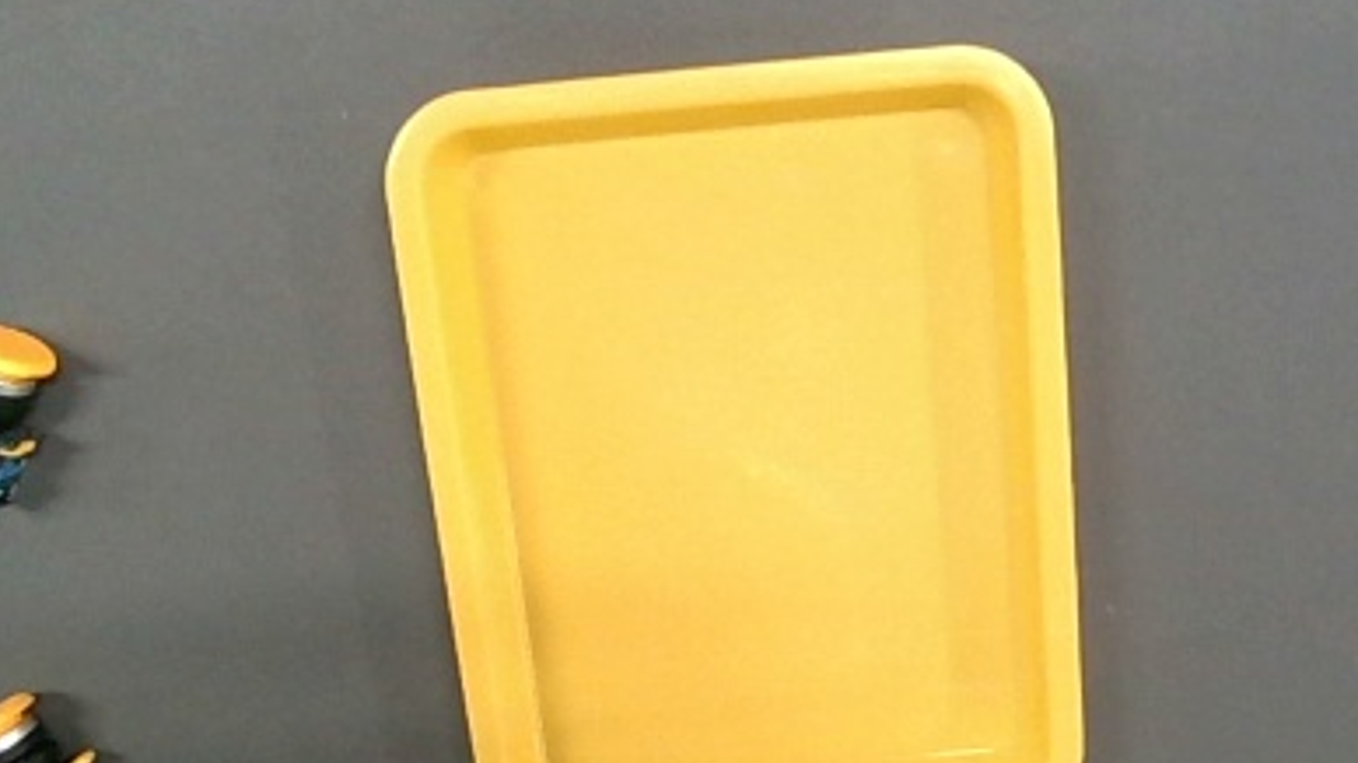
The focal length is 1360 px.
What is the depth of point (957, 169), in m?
0.56
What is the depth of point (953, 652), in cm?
60.7
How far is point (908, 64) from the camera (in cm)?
52.9
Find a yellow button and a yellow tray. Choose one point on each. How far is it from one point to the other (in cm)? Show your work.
Yellow button: at (5, 351), depth ≈ 56.4 cm
Yellow tray: at (736, 316), depth ≈ 57.5 cm
Offset in the image plane ≈ 30.7 cm
Depth offset = 57.5 - 56.4 = 1.1 cm
Straight-line distance = √(offset in the image plane² + depth offset²) = √(30.7² + 1.1²) = 30.7 cm
